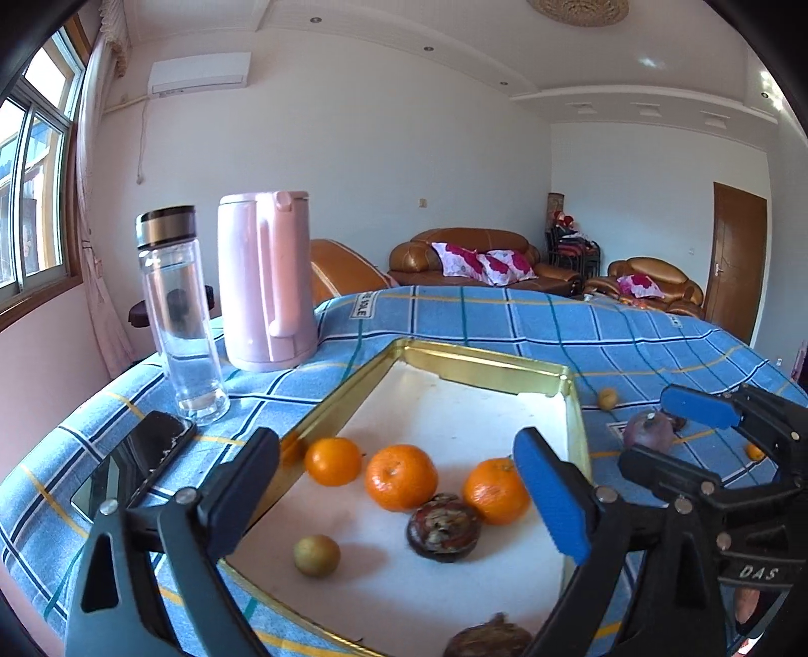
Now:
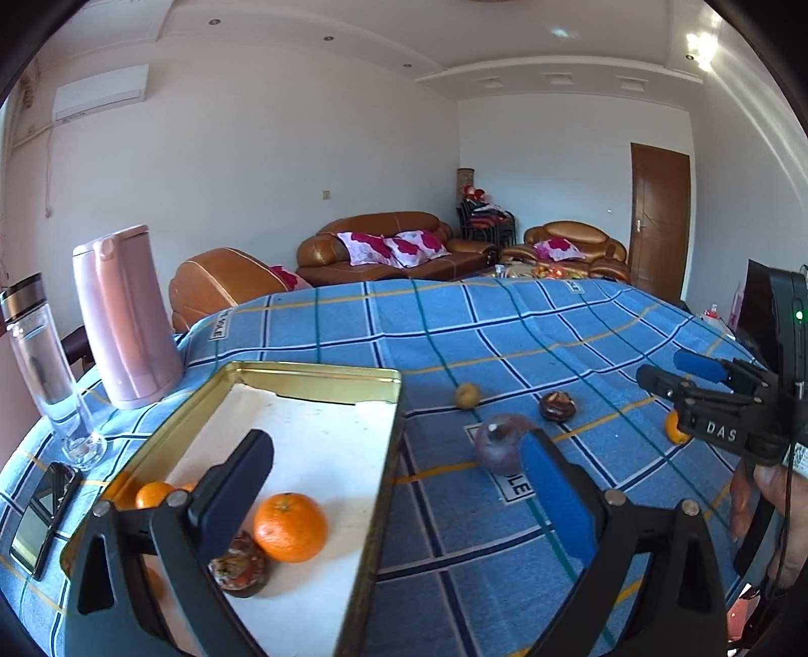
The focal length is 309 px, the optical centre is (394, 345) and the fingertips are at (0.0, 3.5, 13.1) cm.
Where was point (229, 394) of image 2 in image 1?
[390, 371]
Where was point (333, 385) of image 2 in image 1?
[497, 374]
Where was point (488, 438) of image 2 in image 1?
[642, 427]
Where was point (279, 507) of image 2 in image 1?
[501, 468]
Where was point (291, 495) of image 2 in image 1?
[505, 459]
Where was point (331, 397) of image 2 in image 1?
[494, 385]
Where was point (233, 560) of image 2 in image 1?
[457, 520]
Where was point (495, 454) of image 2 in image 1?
[646, 440]
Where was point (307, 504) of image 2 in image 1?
[517, 469]
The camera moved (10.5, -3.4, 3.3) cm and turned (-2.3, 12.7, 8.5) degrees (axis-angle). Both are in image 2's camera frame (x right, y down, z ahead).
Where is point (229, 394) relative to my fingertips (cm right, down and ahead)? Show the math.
Match in image 1: (390, 371)
Lens distortion: too large to triangulate
Depth by eye ≈ 30.0 cm
Right of the camera ≈ -18.1 cm
Down from the camera ≈ 5.4 cm
Offset = (right, down, depth) − fingertips = (-18.1, 5.4, 30.0) − (0.0, 3.5, 13.1) = (-18.1, 1.9, 16.9) cm
Would closing now pinch that exact spot? no
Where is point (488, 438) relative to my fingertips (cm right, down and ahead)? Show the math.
Match in image 1: (642, 427)
Lens distortion: too large to triangulate
Depth by eye ≈ 20.8 cm
Right of the camera ≈ 6.7 cm
Down from the camera ≈ 6.7 cm
Offset = (right, down, depth) − fingertips = (6.7, 6.7, 20.8) − (0.0, 3.5, 13.1) = (6.7, 3.2, 7.7) cm
Would closing now pinch that exact spot? no
